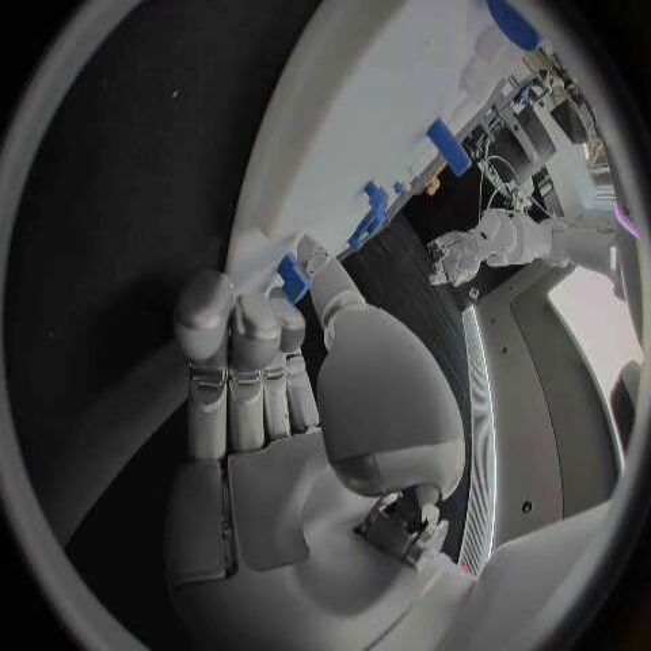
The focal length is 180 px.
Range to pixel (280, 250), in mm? 116 millimeters
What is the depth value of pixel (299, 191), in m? 0.059 meters
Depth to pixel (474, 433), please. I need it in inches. 46.3 inches
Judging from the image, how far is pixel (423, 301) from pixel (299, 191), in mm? 1737 millimeters
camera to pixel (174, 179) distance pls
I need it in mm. 36 millimeters
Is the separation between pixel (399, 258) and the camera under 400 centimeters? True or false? true
